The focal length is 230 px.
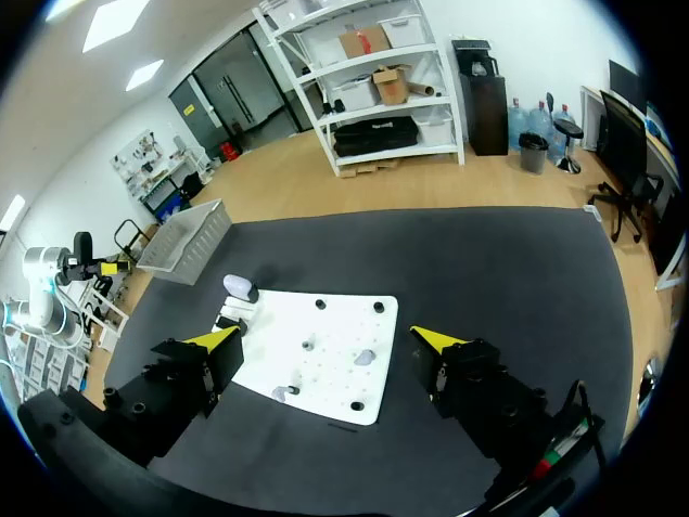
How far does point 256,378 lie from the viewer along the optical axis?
264mm

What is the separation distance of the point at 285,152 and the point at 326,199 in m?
1.744

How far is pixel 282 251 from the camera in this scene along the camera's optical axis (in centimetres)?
42.3

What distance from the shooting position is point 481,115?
52.12 inches

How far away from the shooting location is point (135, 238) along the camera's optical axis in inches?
79.78

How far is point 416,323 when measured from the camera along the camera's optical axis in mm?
256

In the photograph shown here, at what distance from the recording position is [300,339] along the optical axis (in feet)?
0.940

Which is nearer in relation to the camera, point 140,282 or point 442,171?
point 442,171

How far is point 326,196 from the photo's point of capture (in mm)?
1914

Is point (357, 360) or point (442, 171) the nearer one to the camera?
point (357, 360)

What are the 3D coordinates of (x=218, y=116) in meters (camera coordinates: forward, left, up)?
(3.253, 2.351, 2.694)

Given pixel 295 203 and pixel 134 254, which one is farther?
pixel 134 254

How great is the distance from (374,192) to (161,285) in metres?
1.561

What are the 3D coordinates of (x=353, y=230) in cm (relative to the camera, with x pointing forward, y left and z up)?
(39.6, -1.5, 4.9)

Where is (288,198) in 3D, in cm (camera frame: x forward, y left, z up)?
(210.9, 53.8, 57.3)

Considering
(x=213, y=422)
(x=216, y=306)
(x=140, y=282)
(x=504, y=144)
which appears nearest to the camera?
(x=213, y=422)

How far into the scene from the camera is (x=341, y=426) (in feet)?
0.668

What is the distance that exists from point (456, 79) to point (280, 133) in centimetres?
321.0

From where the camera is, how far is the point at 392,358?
0.786 feet

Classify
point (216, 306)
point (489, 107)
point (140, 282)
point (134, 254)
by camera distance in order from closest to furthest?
point (216, 306), point (489, 107), point (140, 282), point (134, 254)

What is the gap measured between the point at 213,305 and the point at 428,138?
6.011ft

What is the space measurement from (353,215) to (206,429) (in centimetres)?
45.3

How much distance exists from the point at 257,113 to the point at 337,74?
8.144 feet
